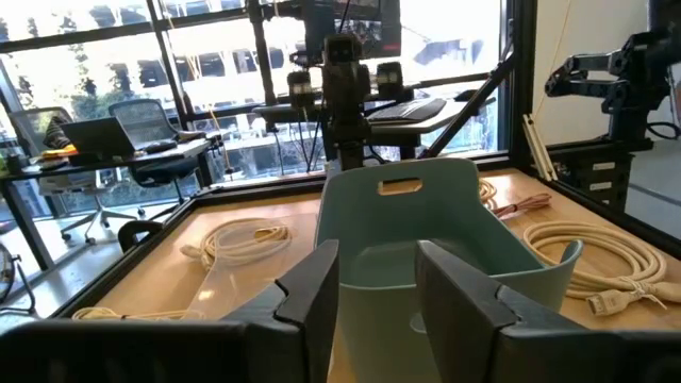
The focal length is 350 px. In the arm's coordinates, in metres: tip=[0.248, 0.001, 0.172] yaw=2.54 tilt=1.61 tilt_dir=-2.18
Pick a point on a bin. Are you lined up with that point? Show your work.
Bin: pixel (447, 202)
Going straight down, the gripper lands: below the image
Gap right in the image: about 0.109 m
Gap up in the image: about 0.316 m
Image right, in the arm's axes = (cos(yaw), sin(yaw)) = (cos(2.54), sin(2.54)) = (-0.824, 0.566)
Image up, in the arm's axes = (-sin(yaw), cos(yaw)) = (-0.566, -0.824)
Move = gap right * image right + gap up * image up = 0.109 * (-0.824, 0.566) + 0.316 * (-0.566, -0.824) = (-0.269, -0.199) m
New position = tip + move = (0.248, 0.001) + (-0.269, -0.199) = (-0.021, -0.198) m
Length of the move = sqrt((-0.269)^2 + (-0.199)^2) = 0.335 m
Lined up (within 0.02 m)? 0.335 >= 0.02, so no
